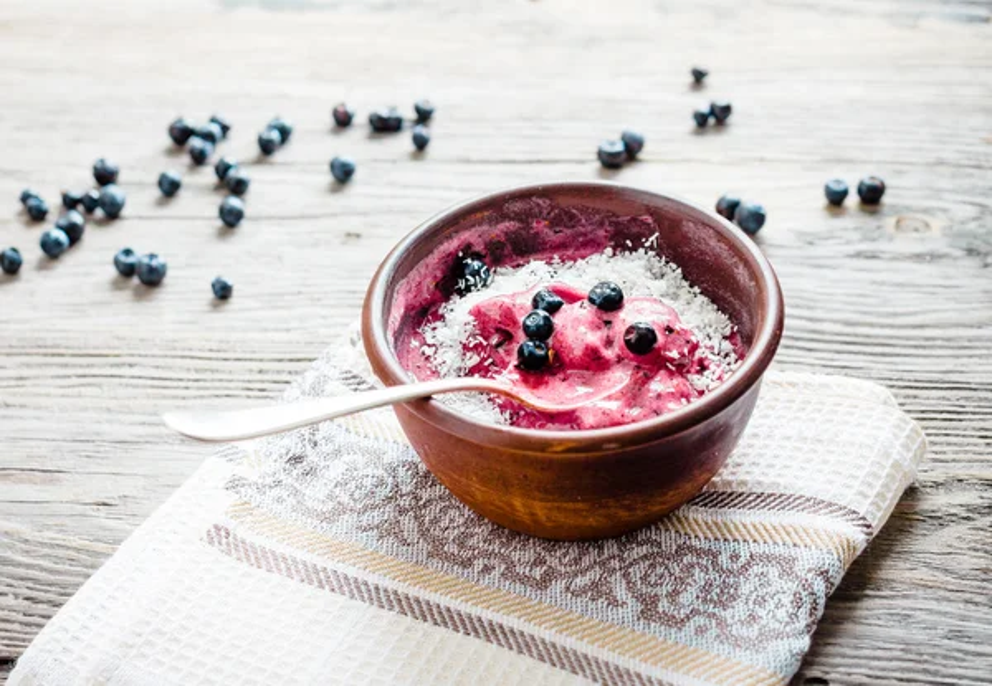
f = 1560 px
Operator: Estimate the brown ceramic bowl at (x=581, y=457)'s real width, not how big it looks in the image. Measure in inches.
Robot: 5.2 inches.
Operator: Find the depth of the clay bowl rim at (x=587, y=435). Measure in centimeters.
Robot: 48.5 centimeters.
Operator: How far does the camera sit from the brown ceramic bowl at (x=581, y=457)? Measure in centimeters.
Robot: 48.9 centimeters.
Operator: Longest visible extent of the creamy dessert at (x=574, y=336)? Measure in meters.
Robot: 0.117 meters.
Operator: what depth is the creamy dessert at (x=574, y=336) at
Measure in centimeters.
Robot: 54.2 centimeters.
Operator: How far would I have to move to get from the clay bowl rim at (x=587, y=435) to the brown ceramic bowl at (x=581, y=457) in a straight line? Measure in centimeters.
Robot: 0.8 centimeters.
